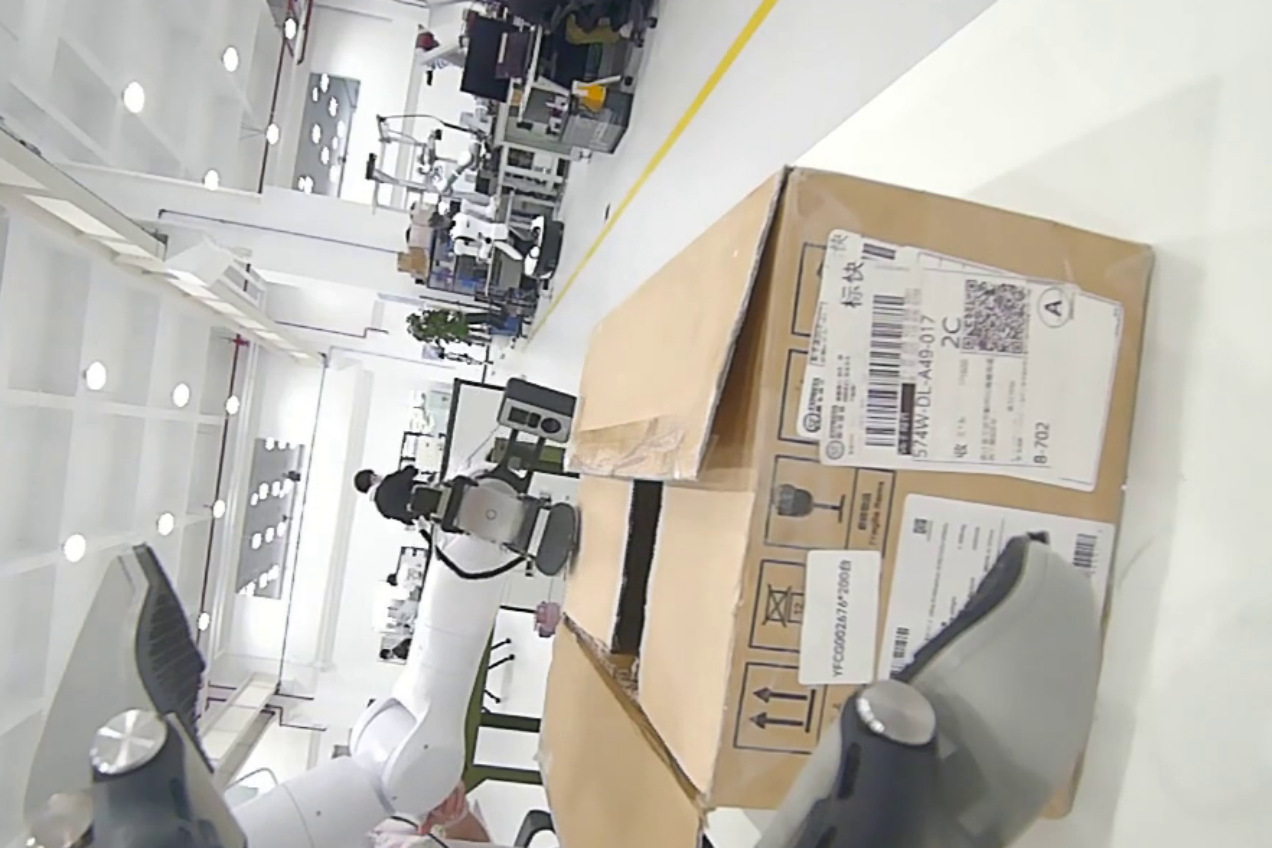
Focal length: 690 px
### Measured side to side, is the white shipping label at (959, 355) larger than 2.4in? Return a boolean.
True

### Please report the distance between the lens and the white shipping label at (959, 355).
256mm.

